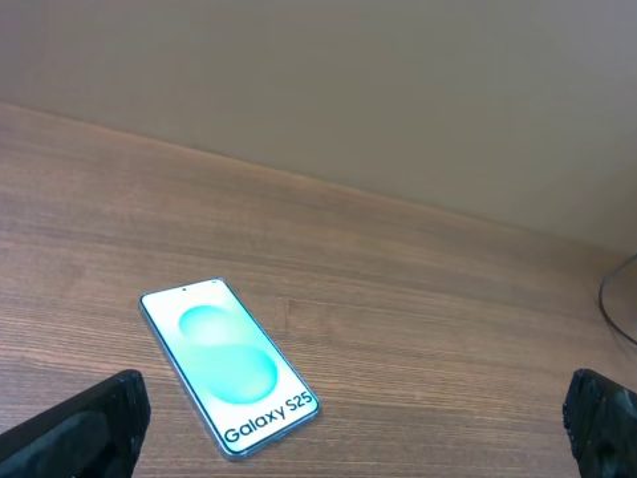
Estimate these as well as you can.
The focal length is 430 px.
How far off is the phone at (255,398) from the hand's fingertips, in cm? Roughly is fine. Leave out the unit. 21
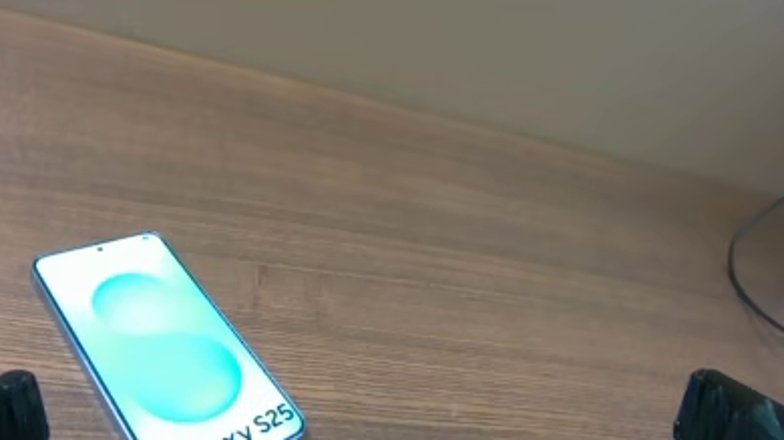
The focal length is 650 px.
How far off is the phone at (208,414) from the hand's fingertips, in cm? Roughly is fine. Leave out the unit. 21
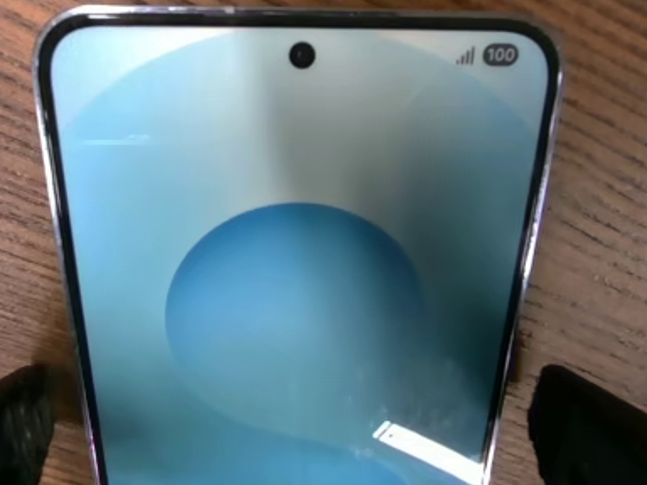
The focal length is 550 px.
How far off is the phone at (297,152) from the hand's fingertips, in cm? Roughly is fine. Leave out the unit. 4
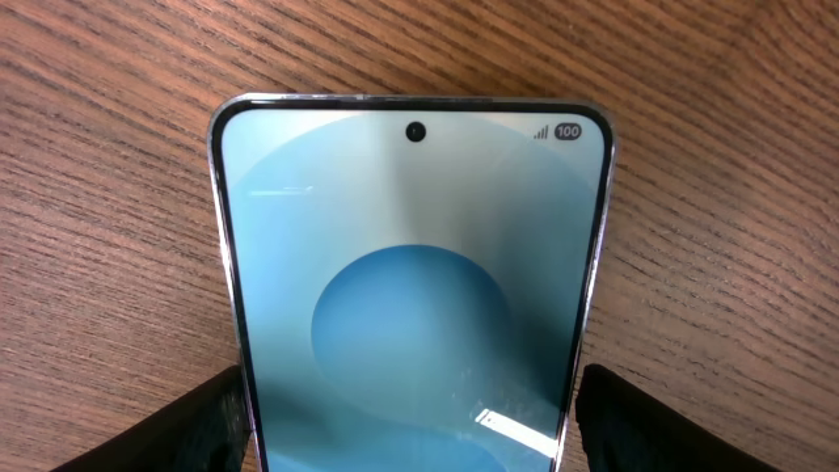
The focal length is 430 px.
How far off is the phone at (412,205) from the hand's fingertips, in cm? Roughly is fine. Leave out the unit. 4
